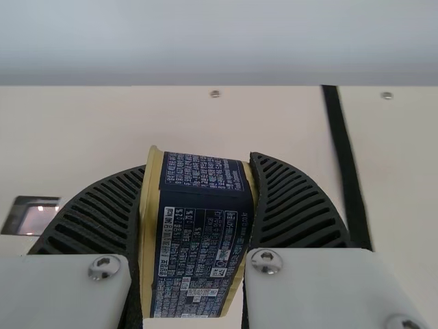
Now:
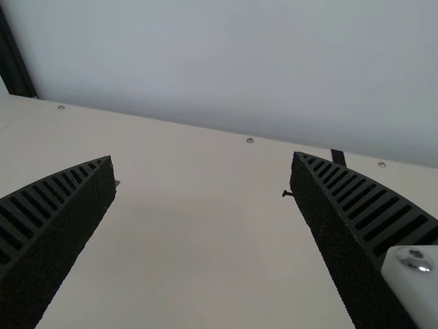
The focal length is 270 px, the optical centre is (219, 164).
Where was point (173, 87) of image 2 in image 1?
[92, 36]
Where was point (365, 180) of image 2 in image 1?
on the gripper
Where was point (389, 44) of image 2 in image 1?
out of view
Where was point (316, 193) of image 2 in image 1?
on the gripper
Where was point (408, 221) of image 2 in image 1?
on the gripper
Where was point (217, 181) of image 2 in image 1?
hidden
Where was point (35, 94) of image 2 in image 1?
out of view
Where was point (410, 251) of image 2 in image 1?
on the gripper
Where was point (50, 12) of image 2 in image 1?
out of view
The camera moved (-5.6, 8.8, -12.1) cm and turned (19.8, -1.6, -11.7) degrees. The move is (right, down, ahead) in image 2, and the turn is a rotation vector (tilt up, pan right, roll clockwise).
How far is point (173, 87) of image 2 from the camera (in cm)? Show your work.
Same point in image 1: (92, 36)
Lens distortion: small
Corrected for the turn = (92, 36) rotated by (-19.8, 1.6, 11.7) degrees = (130, 119)
Shift in x = 130 - 173 = -43 px
Pixels from centre = 130 - 219 = -89 px
Depth = (focal length * move right - pixels from centre * move ahead) / shift = (270 * (-5.6) - (-89) * (-12.1)) / (-43) = (-1512 - 1076.9) / (-43) = -2588.9 / (-43) = 60.2 cm
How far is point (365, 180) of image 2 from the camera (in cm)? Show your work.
Same point in image 1: it moves with the camera, so can't triangulate
Depth ~ 9.0 cm
